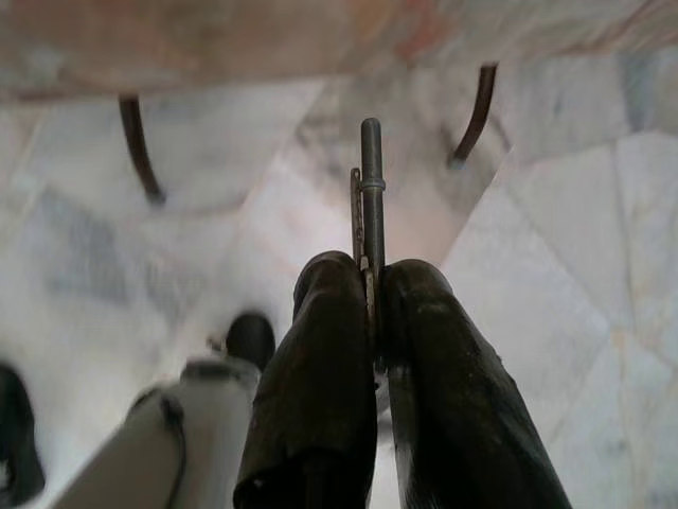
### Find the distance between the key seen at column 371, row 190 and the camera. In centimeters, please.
10.4 centimetres

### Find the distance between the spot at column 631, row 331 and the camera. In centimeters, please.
70.8 centimetres

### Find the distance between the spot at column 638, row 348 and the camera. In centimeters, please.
70.8 centimetres

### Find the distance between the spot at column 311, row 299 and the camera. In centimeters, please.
7.4 centimetres

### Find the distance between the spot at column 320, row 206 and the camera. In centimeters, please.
64.2 centimetres

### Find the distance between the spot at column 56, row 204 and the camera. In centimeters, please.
59.4 centimetres

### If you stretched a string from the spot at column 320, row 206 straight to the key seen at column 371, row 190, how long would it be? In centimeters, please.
54.1 centimetres

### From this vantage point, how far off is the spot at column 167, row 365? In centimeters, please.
61.0 centimetres

